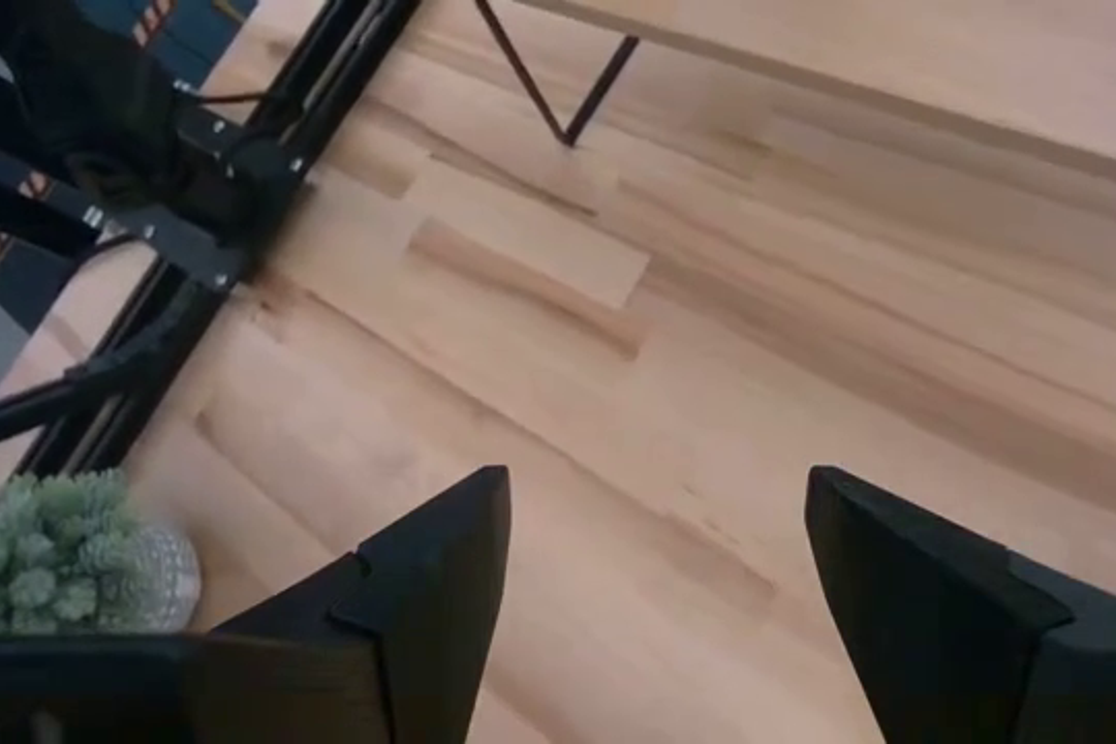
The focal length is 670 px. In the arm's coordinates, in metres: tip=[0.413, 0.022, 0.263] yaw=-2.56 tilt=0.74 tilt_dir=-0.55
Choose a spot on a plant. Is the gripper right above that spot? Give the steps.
Plant: at (40, 567)
Spot straight below the gripper: (808, 551)
Gap right in the picture ≈ -0.404 m
Gap up in the picture ≈ -0.008 m
Picture right, in the arm's axes = (cos(yaw), sin(yaw)) = (cos(-2.56), sin(-2.56)) = (-0.836, -0.549)
Picture up, in the arm's axes = (-sin(yaw), cos(yaw)) = (0.549, -0.836)
Move = gap right × picture right + gap up × picture up = -0.404 × (-0.836, -0.549) + (-0.008) × (0.549, -0.836) = (0.333, 0.228) m
New position = tip + move = (0.413, 0.022) + (0.333, 0.228) = (0.746, 0.250) m
Length of the move = √(0.333² + 0.228²) = 0.404 m
Lined up (within 0.02 m)? 0.404 ≥ 0.02, so no
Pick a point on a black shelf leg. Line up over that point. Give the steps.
Black shelf leg: at (569, 135)
Spot straight below the gripper: (808, 551)
Gap right in the picture ≈ -0.138 m
Gap up in the picture ≈ 0.287 m
Picture right, in the arm's axes = (cos(yaw), sin(yaw)) = (cos(-2.56), sin(-2.56)) = (-0.836, -0.549)
Picture up, in the arm's axes = (-sin(yaw), cos(yaw)) = (0.549, -0.836)
Move = gap right × picture right + gap up × picture up = -0.138 × (-0.836, -0.549) + 0.287 × (0.549, -0.836) = (0.273, -0.164) m
New position = tip + move = (0.413, 0.022) + (0.273, -0.164) = (0.686, -0.142) m
Length of the move = √(0.273² + (-0.164)²) = 0.318 m
Already lined up (within 0.02 m)? 0.318 ≥ 0.02, so no
